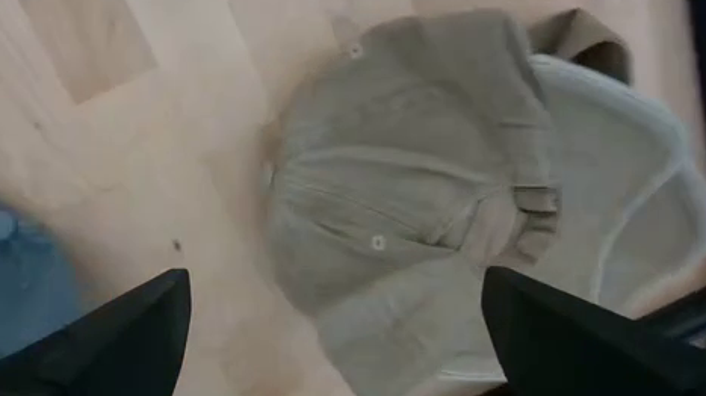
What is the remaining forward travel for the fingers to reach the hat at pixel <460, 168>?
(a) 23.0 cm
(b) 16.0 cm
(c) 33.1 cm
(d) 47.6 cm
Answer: b
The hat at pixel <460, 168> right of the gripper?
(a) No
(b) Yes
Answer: b
